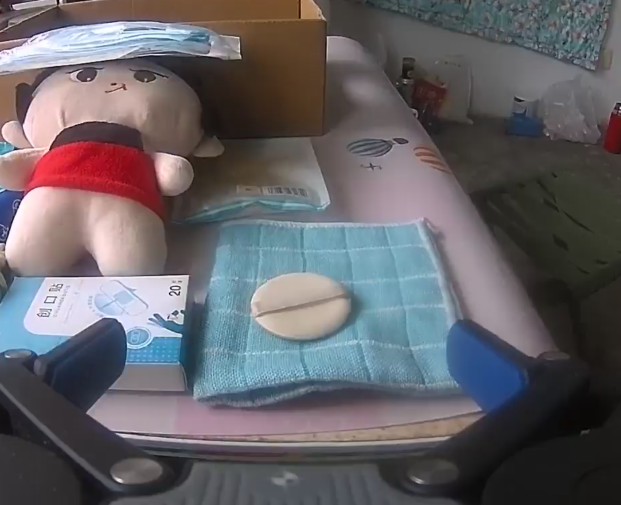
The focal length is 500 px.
### How far away does the spot at column 234, row 314 sit from the point where this was shot? Reply in plain English.
The camera is 253 mm from the spot at column 234, row 314.

### Say the depth of the spot at column 76, row 119. Reply in plain English.
Looks like 298 mm.

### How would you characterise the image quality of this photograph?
Slightly soft, with dim background

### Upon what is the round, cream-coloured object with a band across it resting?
It is resting on a light blue checked cloth.

### Would you say the round powder puff at pixel column 301, row 310 is behind the flat packet at pixel column 258, row 189, depth-wise, from the camera's view? Reply YES or NO.
NO

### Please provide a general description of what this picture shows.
A gripper with two blue-padded jaws faces a table that holds various household items, including a plush doll, a cardboard box and a folded cloth.

